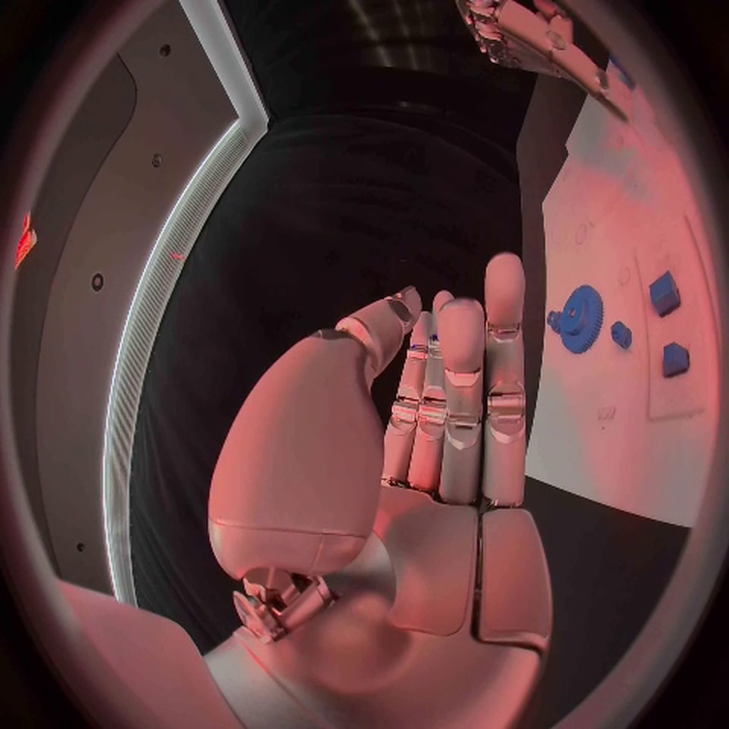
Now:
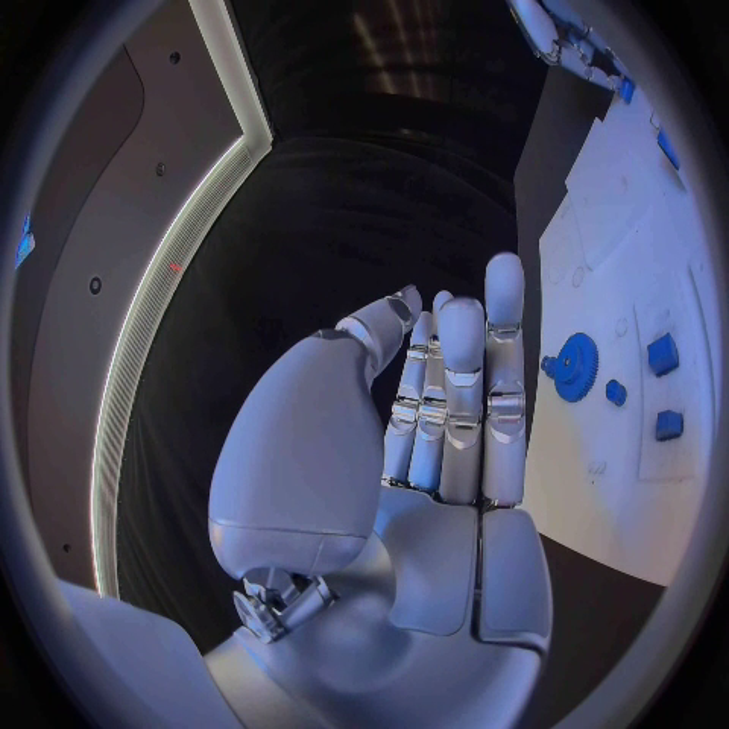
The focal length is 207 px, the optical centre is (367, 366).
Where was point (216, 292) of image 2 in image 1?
[219, 276]
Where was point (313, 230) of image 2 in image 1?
[314, 206]
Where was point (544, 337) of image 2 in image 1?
[549, 295]
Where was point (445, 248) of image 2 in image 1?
[448, 218]
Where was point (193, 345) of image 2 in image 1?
[198, 330]
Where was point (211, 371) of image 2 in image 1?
[217, 353]
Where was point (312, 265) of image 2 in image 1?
[314, 240]
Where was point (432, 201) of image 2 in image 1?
[433, 172]
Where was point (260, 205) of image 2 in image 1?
[259, 187]
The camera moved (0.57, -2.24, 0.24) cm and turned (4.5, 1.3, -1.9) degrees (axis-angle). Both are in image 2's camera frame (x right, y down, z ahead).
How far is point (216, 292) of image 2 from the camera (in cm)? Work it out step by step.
In image 1: (219, 276)
Lens distortion: too large to triangulate
Depth by eye ≈ 81.4 cm
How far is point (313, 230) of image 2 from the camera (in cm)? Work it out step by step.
In image 1: (314, 206)
Lens distortion: too large to triangulate
Depth by eye ≈ 77.5 cm
